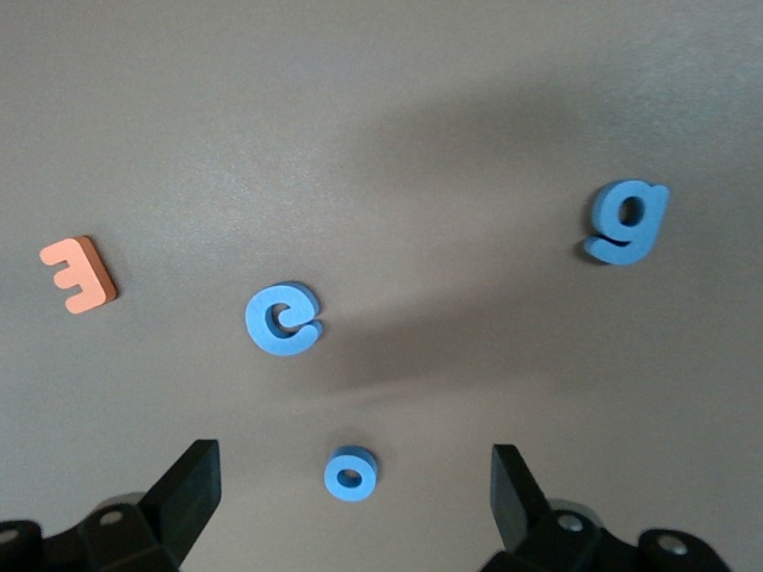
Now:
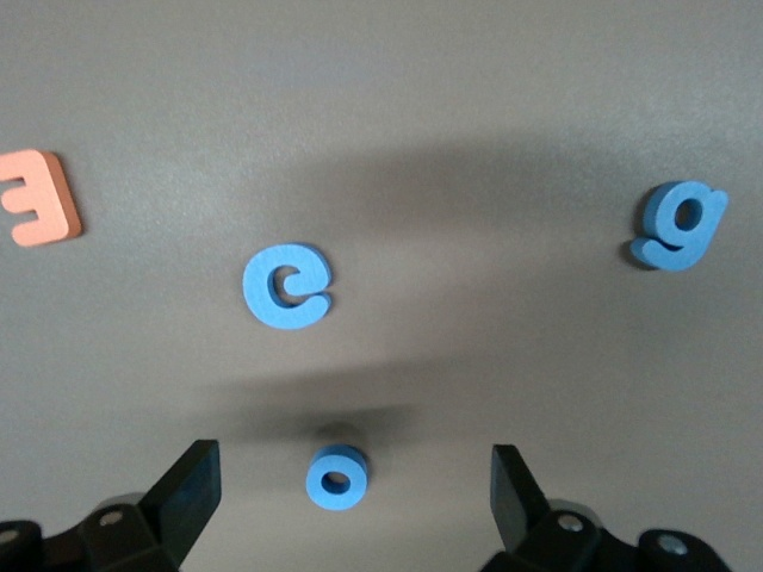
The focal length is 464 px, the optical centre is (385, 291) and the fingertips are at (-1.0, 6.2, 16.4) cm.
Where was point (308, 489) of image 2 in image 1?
[326, 483]
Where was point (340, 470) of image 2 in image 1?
[352, 467]
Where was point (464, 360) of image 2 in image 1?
[447, 365]
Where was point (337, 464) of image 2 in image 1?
[349, 463]
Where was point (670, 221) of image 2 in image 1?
[615, 219]
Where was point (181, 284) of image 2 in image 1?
[199, 327]
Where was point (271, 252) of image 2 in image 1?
[264, 293]
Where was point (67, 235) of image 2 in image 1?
[105, 300]
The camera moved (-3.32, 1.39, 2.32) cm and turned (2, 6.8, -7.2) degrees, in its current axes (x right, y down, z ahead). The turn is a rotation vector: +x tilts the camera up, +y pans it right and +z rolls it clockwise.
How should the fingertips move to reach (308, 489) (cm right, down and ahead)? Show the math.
Same point in image 1: (326, 483)
Lens distortion: small
With the camera's turn undone = (326, 483) rotated by (-2, -6.8, 7.2) degrees = (242, 495)
Parallax in x = 242 - 308 = -66 px
Pixels from centre = 242 - 385 = -143 px
Depth = (focal length * move right - pixels from centre * move ahead) / parallax = (464 * (-3.32) - (-143) * 2.32) / (-66) = (-1540.48 - (-331.76)) / (-66) = -1208.72 / (-66) = 18.3 cm
Right of the camera = (x - centre x) * depth / focal length = (308 - 385) * 18.3 / 464 = -3.0 cm
Down from the camera = (y - centre y) * depth / focal length = (489 - 291) * 18.3 / 464 = 7.8 cm
Offset = (right, down, depth) - fingertips = (-3.0, 7.8, 18.3) - (-1.0, 6.2, 16.4) = (-2.0, 1.6, 1.9) cm
Would closing now pinch that exact spot? no
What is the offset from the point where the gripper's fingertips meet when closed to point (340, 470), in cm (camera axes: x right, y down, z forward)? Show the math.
Same point in image 1: (352, 467)
Lens distortion: small
With the camera's turn undone = (352, 467) rotated by (-2, -6.8, 7.2) degrees = (271, 480)
Parallax in x = 271 - 340 = -69 px
Pixels from centre = 271 - 385 = -114 px
Depth = (focal length * move right - pixels from centre * move ahead) / parallax = (464 * (-3.32) - (-114) * 2.32) / (-69) = (-1540.48 - (-264.48)) / (-69) = -1276 / (-69) = 18.5 cm
Right of the camera = (x - centre x) * depth / focal length = (340 - 385) * 18.5 / 464 = -1.8 cm
Down from the camera = (y - centre y) * depth / focal length = (470 - 291) * 18.5 / 464 = 7.1 cm
Offset = (right, down, depth) - fingertips = (-1.8, 7.1, 18.5) - (-1.0, 6.2, 16.4) = (-0.8, 0.9, 2.1) cm
Would closing now pinch that exact spot? no
